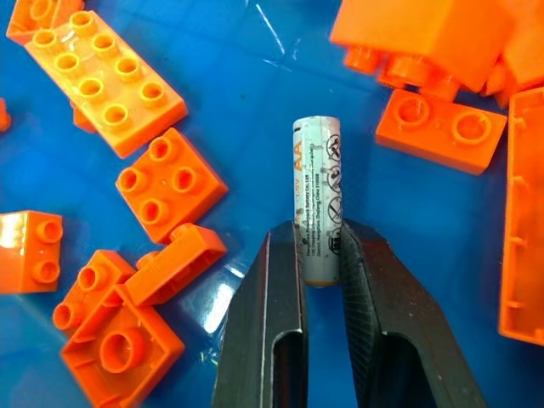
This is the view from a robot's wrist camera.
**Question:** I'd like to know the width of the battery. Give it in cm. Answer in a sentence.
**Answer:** The breadth of the battery is about 1.3 cm.

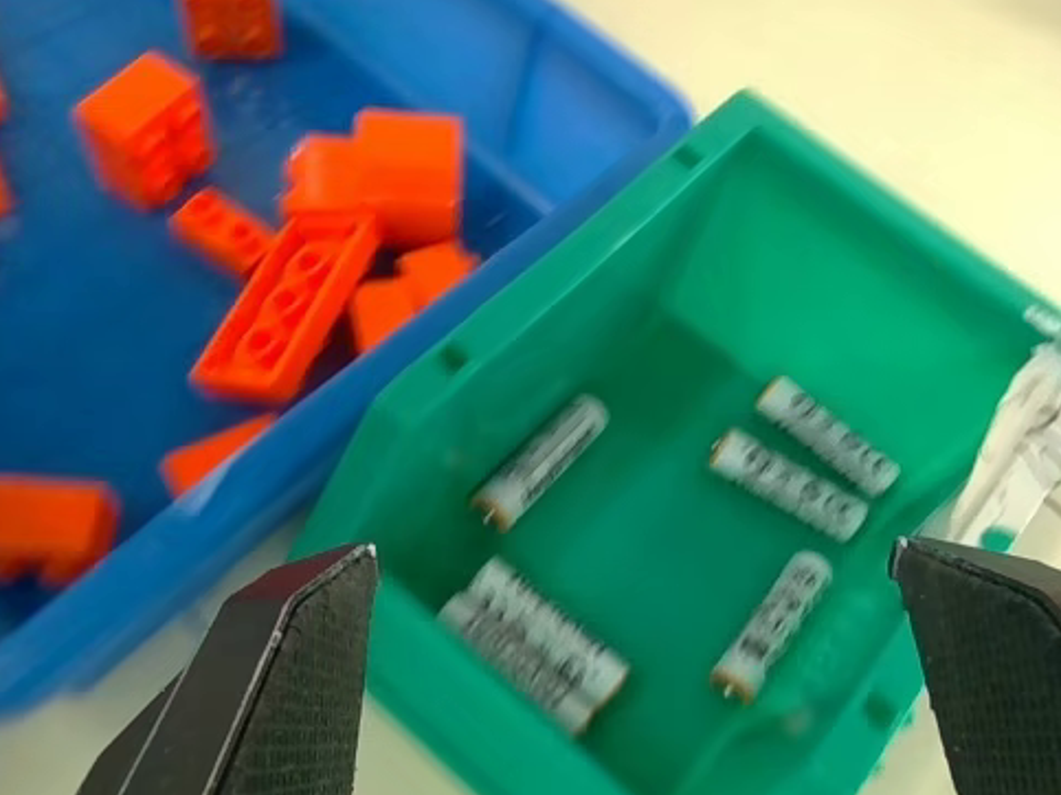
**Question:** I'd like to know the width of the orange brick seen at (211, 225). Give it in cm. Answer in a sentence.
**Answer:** The breadth of the orange brick seen at (211, 225) is about 1.9 cm.

